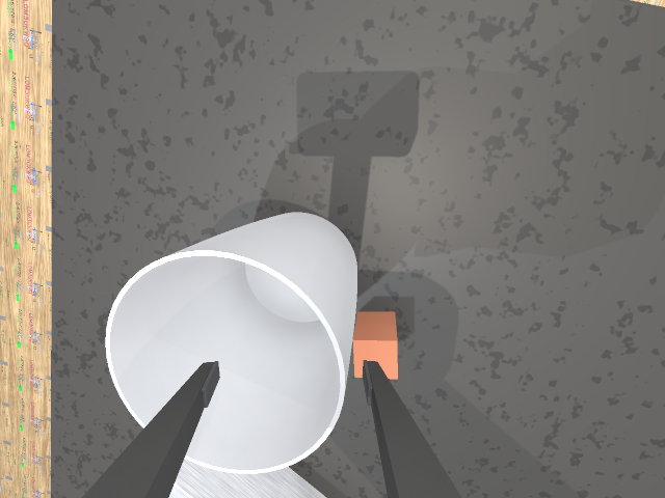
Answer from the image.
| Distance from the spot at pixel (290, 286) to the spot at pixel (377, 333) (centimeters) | 10.1 |
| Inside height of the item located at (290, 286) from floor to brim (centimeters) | 10.6 |
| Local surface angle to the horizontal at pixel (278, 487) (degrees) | 90 |
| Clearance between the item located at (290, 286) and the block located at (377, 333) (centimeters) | 0.7 |
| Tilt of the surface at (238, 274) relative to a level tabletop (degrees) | 86 |
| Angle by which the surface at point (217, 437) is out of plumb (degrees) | 0 |
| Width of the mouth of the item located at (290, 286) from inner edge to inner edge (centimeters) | 7.8 |
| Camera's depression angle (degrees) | 73 |
